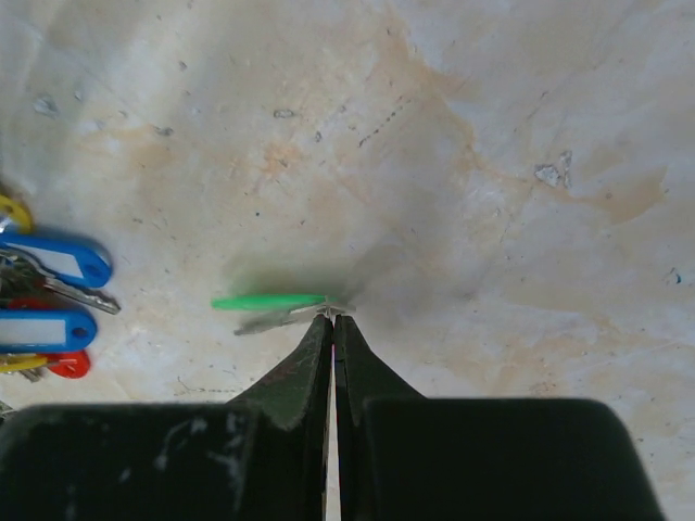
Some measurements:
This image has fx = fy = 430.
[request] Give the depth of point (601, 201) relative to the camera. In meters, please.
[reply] Somewhere near 0.134 m.
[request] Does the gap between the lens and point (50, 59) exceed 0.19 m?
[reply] No.
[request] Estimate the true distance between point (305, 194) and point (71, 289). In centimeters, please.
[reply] Looks like 11.2 cm.
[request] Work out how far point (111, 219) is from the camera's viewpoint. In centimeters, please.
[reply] It's roughly 16.3 cm from the lens.
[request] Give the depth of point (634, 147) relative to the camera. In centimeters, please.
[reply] It's roughly 12.6 cm from the lens.
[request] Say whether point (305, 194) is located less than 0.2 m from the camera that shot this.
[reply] Yes.
